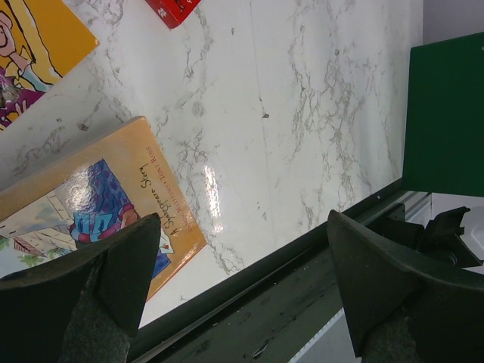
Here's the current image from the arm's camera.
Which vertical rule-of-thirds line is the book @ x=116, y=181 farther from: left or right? right
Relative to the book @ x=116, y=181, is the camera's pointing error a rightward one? yes
